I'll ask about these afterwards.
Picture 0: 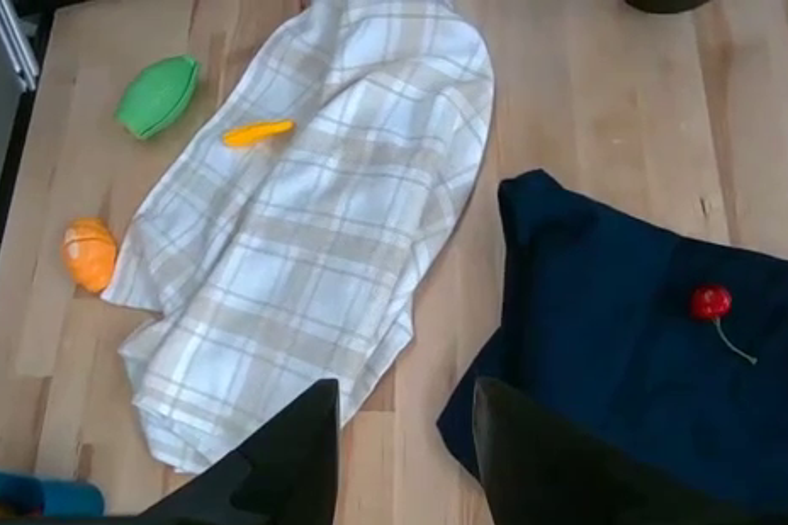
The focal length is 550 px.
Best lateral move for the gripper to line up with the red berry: right.
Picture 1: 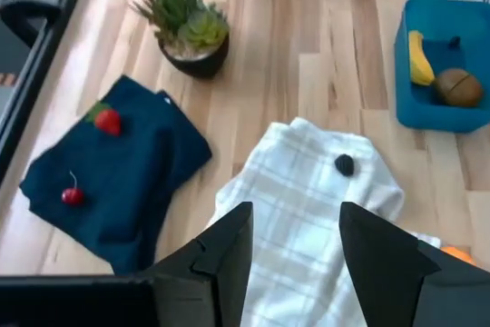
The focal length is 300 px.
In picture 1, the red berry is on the left.
